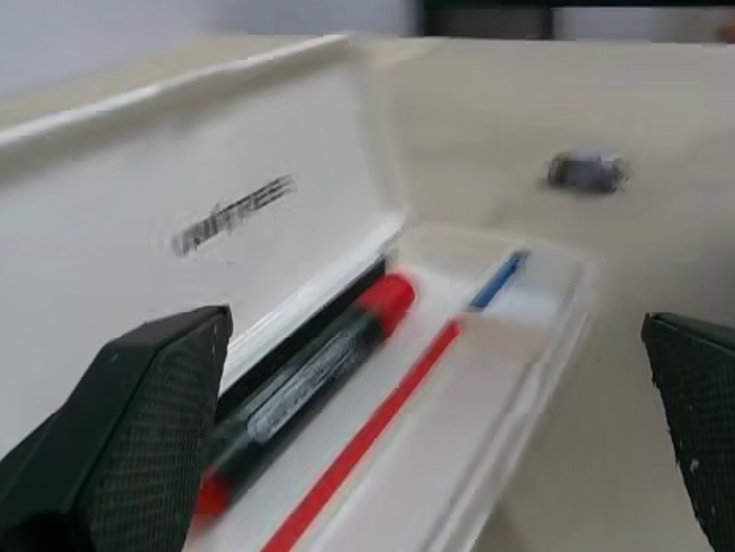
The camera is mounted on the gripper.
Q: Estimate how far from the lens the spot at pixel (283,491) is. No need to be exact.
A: 186 millimetres.
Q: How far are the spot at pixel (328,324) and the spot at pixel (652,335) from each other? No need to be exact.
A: 143 millimetres.
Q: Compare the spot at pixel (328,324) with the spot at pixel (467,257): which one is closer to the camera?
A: The spot at pixel (328,324).
